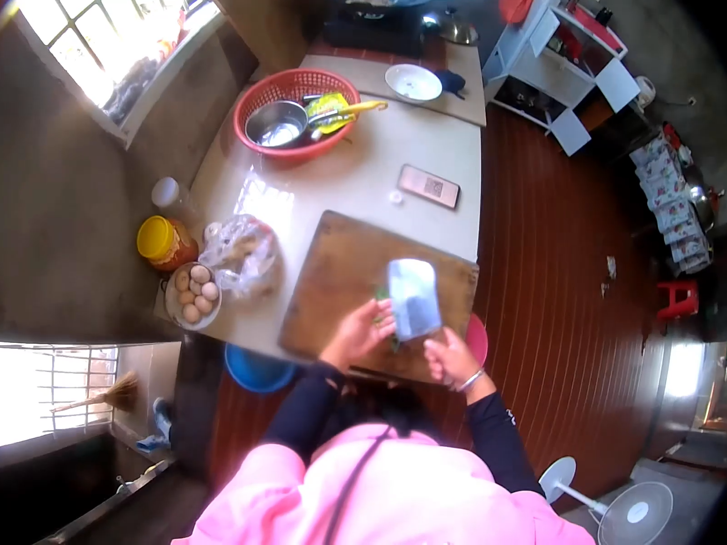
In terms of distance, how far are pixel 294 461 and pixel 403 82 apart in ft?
3.173

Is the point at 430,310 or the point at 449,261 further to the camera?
the point at 449,261

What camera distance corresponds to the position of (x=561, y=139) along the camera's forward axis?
4.955 ft

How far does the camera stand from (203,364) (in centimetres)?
113.5

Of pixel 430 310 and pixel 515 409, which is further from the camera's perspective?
pixel 515 409

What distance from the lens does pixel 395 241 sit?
0.602 meters

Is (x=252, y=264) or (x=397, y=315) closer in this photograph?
(x=397, y=315)

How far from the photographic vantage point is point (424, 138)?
2.295 ft

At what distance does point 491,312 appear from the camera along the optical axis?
1.369 meters

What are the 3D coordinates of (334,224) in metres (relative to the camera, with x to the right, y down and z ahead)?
(-0.061, -0.103, 0.595)

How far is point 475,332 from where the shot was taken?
953 mm

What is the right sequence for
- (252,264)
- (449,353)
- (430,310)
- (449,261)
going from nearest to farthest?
1. (449,353)
2. (430,310)
3. (252,264)
4. (449,261)

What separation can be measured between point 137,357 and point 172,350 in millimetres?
410

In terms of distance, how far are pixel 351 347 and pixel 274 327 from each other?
0.855 feet

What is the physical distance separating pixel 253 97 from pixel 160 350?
1427 millimetres

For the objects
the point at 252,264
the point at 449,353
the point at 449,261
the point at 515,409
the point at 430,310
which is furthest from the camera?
the point at 515,409

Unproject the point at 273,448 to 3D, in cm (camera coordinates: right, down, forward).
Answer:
(-10.9, 21.9, 28.4)

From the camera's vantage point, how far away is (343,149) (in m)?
0.718

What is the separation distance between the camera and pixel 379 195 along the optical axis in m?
0.688

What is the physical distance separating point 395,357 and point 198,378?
1.092 meters

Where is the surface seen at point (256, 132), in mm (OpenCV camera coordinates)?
(-282, -379, 645)

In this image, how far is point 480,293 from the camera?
1.401 meters

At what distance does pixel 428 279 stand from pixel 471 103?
685 millimetres
